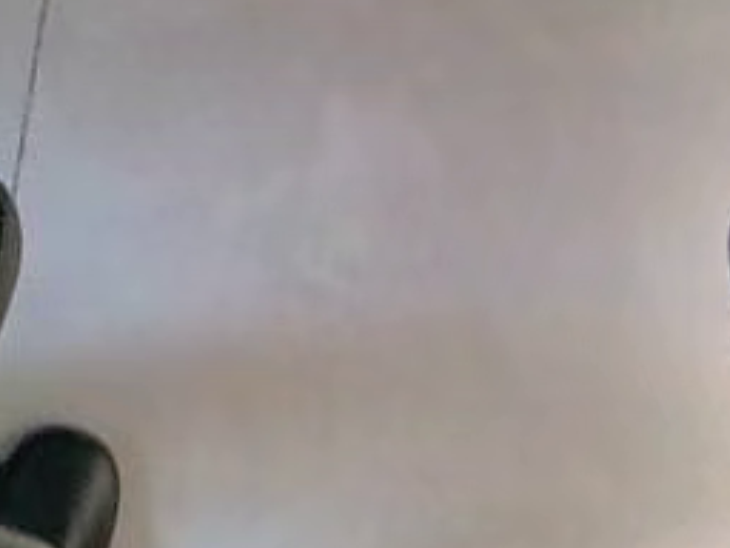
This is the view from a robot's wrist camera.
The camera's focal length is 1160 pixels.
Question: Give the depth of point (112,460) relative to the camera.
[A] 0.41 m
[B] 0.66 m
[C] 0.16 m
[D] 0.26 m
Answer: B

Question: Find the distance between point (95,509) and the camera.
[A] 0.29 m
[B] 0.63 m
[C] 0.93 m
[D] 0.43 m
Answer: B

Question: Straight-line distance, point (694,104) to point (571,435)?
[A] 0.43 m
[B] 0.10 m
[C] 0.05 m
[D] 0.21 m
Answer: D

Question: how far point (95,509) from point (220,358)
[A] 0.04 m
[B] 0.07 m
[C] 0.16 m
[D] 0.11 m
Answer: D

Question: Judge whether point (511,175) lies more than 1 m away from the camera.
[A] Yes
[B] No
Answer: B

